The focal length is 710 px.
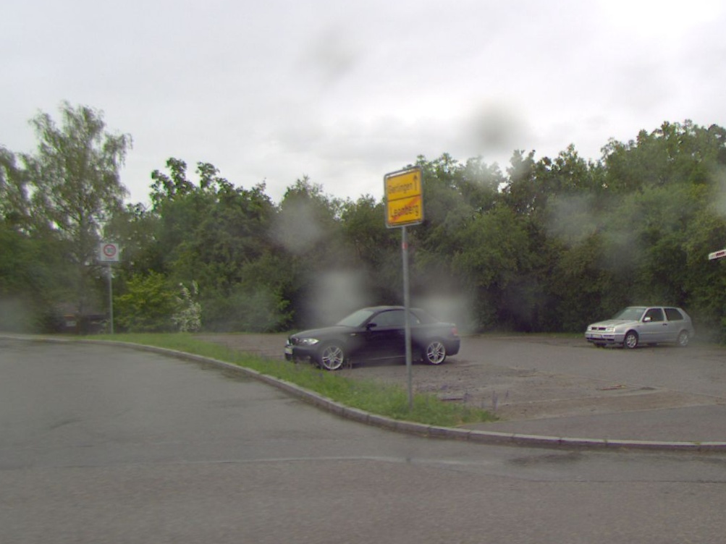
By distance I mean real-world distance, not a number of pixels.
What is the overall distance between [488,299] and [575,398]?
2248cm

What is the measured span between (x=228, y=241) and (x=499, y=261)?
48.2 feet

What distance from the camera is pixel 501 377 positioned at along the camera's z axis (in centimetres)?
1299

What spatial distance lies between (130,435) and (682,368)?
11.3 meters

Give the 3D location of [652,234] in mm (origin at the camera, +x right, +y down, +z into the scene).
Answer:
(11445, -1458, 27230)

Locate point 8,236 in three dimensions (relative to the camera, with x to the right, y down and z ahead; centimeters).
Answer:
(-1747, -162, 3797)

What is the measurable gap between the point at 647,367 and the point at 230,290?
25380mm

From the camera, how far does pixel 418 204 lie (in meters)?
8.66

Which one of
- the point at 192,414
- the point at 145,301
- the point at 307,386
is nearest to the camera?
the point at 192,414

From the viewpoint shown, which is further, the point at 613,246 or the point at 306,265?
the point at 306,265

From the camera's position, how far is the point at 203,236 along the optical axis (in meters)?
40.0

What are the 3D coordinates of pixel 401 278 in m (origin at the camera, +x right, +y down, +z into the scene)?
(1.92, 0.32, 34.93)

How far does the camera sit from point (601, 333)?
22955 mm

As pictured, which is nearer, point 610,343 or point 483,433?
point 483,433

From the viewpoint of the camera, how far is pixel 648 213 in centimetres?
2682

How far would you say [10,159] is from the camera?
43642 millimetres

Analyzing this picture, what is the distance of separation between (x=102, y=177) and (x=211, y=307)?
14.1 meters

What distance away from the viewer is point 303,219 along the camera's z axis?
39.0 m

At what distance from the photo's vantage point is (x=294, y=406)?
11.0 m

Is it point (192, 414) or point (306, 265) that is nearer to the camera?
point (192, 414)

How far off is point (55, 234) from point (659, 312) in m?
32.6

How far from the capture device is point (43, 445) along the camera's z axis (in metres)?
7.07

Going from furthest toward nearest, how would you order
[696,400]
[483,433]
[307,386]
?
[307,386]
[696,400]
[483,433]
